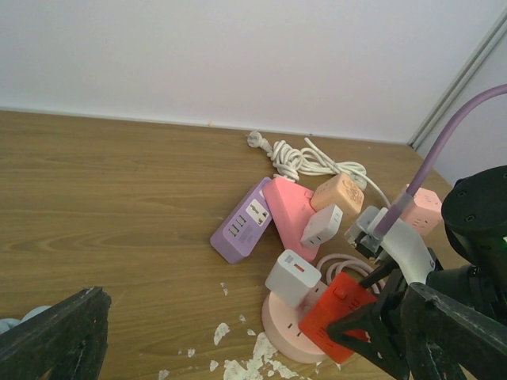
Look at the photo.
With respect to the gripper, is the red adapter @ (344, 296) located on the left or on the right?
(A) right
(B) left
A
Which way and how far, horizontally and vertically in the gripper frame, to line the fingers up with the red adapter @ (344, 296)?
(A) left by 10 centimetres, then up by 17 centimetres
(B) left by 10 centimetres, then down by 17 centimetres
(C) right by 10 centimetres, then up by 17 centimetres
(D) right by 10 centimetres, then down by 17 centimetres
D
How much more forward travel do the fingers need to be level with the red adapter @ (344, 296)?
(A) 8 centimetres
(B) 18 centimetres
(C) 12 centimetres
B
